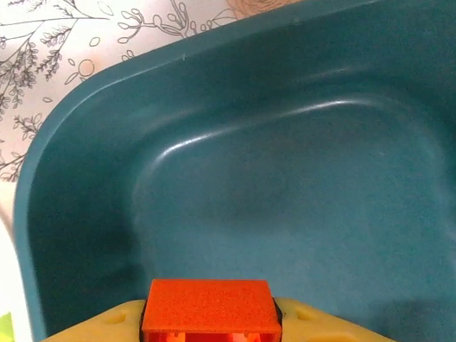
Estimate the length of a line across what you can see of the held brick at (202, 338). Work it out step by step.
True span ≈ 2.9 cm
Edge pixels: (142, 338), (280, 338)
Span in the image = 280 − 142 = 138 px
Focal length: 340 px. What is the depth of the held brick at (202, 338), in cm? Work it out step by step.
Depth = focal length × true span ÷ span in the image = 340 × 2.9 ÷ 138 = 7.1 cm
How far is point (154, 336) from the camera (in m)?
0.071
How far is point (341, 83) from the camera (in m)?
0.125
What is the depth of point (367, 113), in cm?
13.6
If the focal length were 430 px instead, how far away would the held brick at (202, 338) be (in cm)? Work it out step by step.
Depth = focal length × true span ÷ span in the image = 430 × 2.9 ÷ 138 = 9.0 cm
